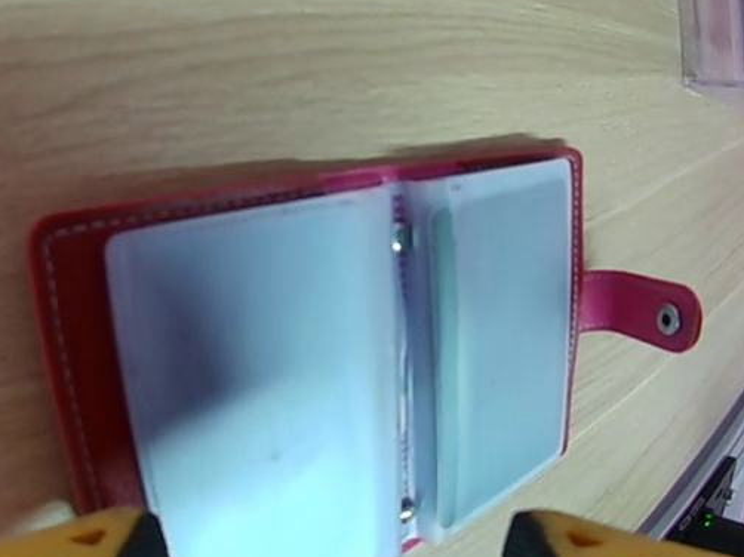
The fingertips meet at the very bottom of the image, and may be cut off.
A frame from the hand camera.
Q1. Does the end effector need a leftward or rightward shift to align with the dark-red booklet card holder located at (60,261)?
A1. Going by the photo, left.

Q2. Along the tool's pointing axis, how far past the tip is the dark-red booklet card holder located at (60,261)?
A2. 2.0 cm in the pointing direction.

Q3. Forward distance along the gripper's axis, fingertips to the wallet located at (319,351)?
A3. 3.7 cm ahead.

